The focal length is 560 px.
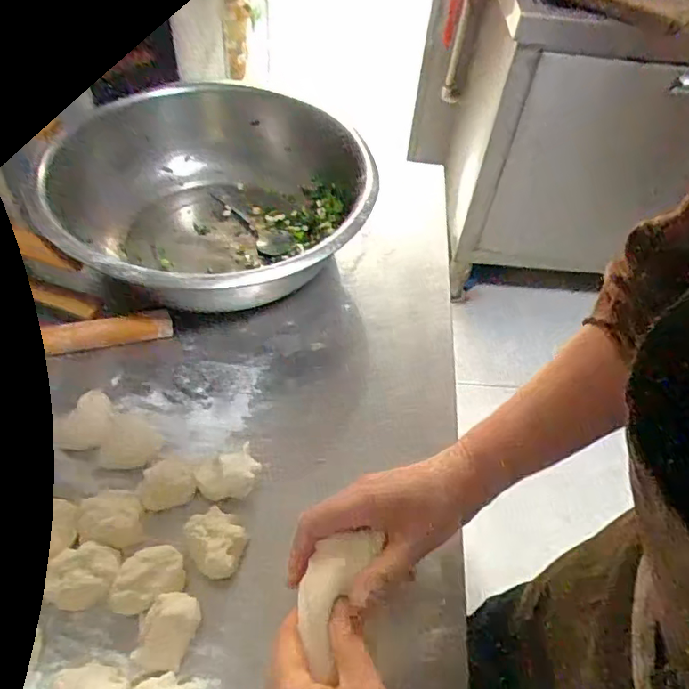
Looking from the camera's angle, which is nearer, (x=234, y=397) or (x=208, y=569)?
(x=208, y=569)

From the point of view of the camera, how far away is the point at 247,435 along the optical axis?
49.8 centimetres

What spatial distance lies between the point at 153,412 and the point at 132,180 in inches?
11.97

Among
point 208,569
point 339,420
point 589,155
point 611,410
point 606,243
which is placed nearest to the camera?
point 611,410

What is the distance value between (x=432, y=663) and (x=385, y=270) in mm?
396

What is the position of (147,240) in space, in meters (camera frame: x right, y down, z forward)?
(-0.219, -0.115, 0.623)

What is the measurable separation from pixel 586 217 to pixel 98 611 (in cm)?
146.8

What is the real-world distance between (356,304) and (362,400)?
117mm

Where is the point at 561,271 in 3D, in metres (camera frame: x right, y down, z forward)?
(0.644, -0.216, 1.664)

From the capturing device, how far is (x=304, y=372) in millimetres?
548

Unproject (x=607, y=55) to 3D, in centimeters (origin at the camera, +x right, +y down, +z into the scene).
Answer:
(51.8, -56.9, 110.4)

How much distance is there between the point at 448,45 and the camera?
2.080 metres

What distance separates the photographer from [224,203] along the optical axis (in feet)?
2.241

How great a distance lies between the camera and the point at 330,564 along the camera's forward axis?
33.5cm

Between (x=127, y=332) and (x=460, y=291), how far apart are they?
1.267 m

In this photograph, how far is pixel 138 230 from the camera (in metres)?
0.629

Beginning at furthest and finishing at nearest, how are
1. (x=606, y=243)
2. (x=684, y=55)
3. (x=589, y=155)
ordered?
(x=606, y=243), (x=589, y=155), (x=684, y=55)

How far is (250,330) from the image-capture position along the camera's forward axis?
1.868ft

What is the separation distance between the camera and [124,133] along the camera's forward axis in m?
0.645

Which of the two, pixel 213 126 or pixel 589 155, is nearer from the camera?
pixel 213 126

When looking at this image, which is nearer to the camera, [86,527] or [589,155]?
[86,527]

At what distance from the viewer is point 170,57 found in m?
0.821
